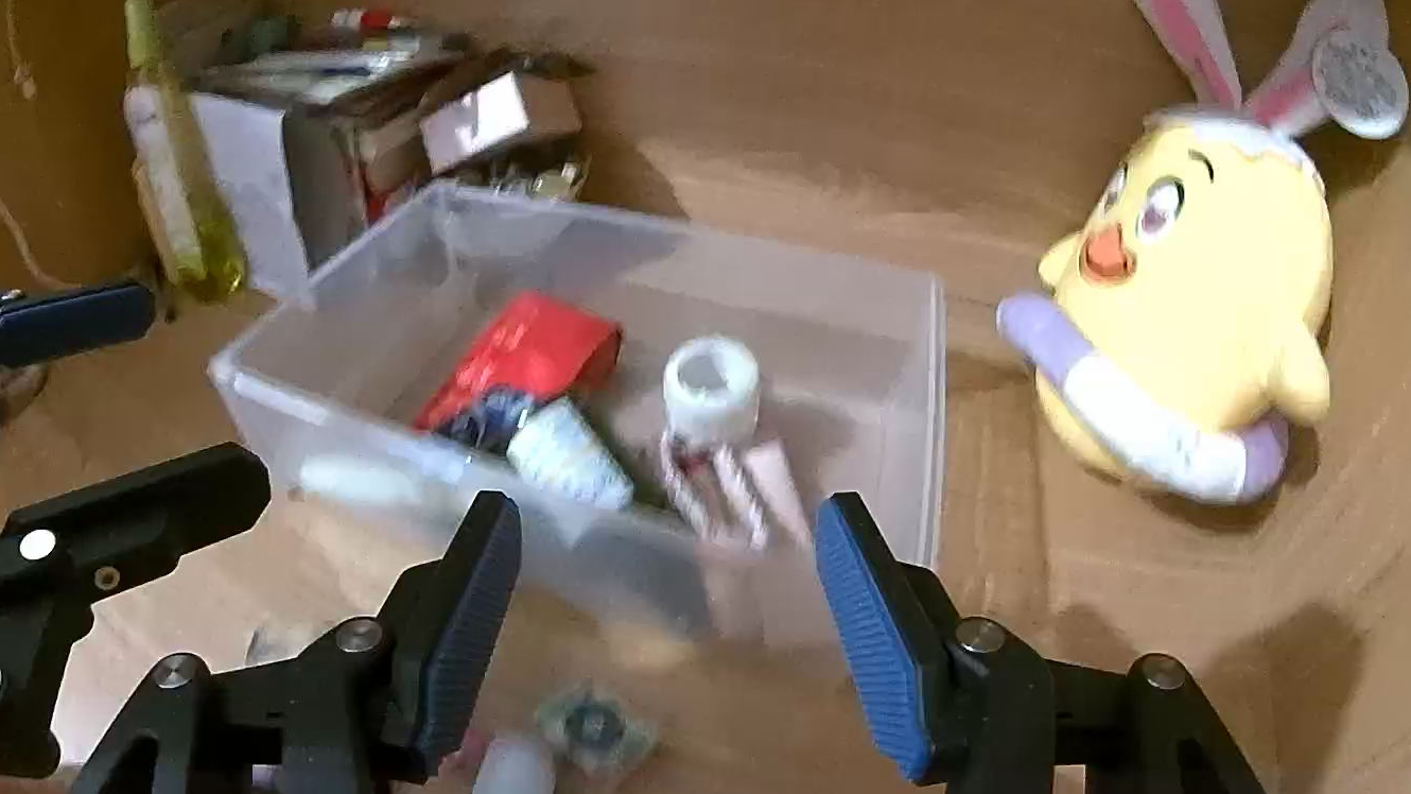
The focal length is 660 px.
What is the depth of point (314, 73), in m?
0.325
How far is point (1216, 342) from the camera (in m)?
0.185
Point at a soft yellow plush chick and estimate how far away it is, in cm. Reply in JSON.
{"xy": [1197, 272], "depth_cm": 18.9}
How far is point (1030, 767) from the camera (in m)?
0.050
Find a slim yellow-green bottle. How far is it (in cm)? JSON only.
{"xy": [189, 219], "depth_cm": 34.1}
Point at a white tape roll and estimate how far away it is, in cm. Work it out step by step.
Position in the image: (708, 377)
Edge pixels: (711, 337), (711, 446)
Span in the image = 446 - 337 = 109 px
Physical span ~ 4.5 cm
Depth = focal length * physical span / span in the image = 660 * 4.5 / 109 = 27.2 cm
